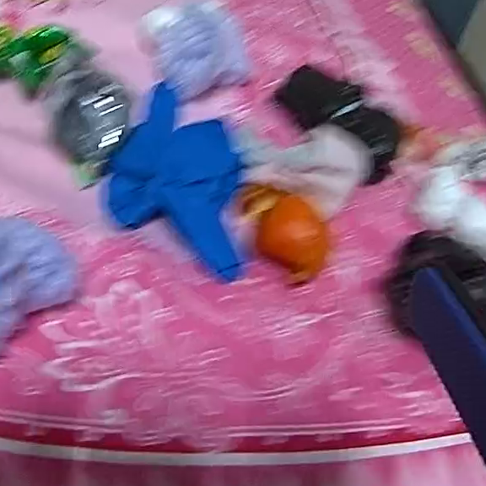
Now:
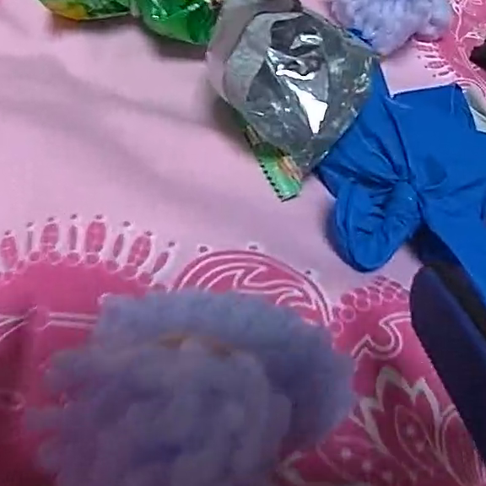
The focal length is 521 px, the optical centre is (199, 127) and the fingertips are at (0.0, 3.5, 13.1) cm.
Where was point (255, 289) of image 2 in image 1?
[47, 231]
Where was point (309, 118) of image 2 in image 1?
[97, 138]
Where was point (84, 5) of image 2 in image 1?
out of view
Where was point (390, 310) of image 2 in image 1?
[130, 251]
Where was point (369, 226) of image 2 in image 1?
[123, 202]
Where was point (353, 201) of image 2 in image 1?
[115, 186]
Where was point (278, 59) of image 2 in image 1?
[85, 103]
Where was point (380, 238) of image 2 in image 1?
[128, 209]
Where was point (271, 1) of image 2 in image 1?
[85, 63]
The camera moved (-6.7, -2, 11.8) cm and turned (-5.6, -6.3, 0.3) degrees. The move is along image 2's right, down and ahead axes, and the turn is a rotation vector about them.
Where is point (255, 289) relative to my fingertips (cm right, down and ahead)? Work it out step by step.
Match in image 1: (47, 231)
Lens distortion: too large to triangulate
Depth by eye ≈ 15.3 cm
Right of the camera ≈ 1.7 cm
Down from the camera ≈ 5.0 cm
Offset = (right, down, depth) − fingertips = (1.7, 5.0, 15.3) − (0.0, 3.5, 13.1) = (1.7, 1.5, 2.2) cm
Between the fingers? no
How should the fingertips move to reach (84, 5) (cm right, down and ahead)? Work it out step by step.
Match in image 1: out of view, so can't triangulate
Depth by eye ≈ 24.7 cm
Right of the camera ≈ -5.6 cm
Down from the camera ≈ -6.0 cm
Offset = (right, down, depth) − fingertips = (-5.6, -6.0, 24.7) − (0.0, 3.5, 13.1) = (-5.6, -9.5, 11.6) cm
Between the fingers? no
